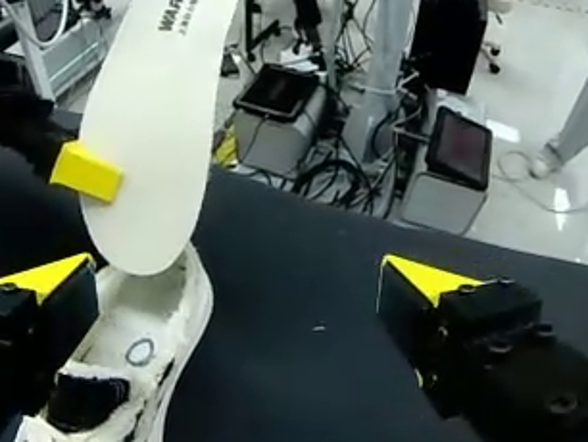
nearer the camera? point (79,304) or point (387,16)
point (79,304)

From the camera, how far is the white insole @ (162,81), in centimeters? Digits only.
21.9

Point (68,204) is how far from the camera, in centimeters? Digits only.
37.3

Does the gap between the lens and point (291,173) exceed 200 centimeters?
No

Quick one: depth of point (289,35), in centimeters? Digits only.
202.9

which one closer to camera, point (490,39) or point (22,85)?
point (22,85)

